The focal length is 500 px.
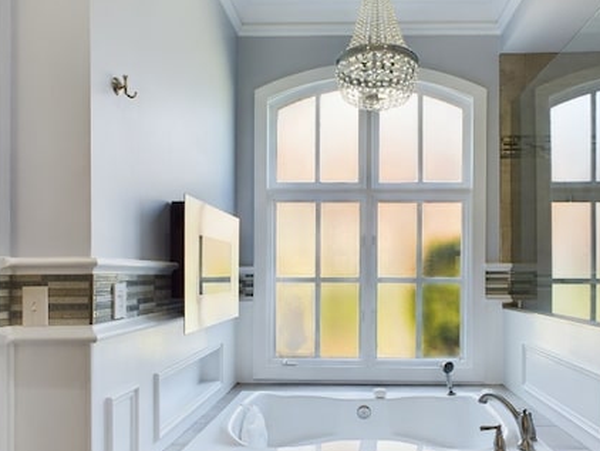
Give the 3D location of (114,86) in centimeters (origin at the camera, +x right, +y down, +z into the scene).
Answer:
(-56, -42, 163)

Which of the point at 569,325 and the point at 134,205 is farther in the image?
the point at 569,325

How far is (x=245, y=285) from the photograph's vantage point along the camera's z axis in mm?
3112

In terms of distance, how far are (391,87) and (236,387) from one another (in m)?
1.92

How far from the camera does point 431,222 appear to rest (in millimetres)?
3083

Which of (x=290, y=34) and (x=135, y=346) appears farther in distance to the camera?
(x=290, y=34)

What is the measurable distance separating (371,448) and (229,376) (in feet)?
4.39

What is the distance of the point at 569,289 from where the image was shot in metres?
2.25

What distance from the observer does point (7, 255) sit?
1463 millimetres

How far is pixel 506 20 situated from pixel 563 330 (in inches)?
72.6

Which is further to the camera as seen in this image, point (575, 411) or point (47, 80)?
point (575, 411)

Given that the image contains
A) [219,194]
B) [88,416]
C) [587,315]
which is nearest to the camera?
[88,416]

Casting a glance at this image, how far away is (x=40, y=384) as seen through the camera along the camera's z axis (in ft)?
4.75

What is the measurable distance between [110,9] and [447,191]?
211 cm

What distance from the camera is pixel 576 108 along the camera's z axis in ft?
7.86

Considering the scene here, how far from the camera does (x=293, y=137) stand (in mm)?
3253

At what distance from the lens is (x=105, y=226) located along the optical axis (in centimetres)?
157

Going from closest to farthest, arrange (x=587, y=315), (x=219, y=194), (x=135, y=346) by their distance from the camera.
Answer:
(x=135, y=346), (x=587, y=315), (x=219, y=194)

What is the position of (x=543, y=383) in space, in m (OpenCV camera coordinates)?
(1.20, 0.78, 2.31)

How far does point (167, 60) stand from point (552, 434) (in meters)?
2.23

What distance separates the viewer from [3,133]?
1.48 meters

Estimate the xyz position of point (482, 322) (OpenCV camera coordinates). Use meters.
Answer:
(1.12, 0.59, 2.93)

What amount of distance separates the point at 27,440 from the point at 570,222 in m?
2.37
